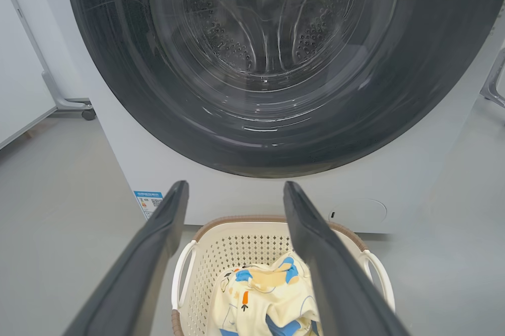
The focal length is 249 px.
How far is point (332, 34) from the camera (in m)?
0.331
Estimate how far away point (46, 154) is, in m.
0.947
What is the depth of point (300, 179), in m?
0.448
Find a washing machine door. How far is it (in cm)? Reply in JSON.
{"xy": [266, 78], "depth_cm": 38.1}
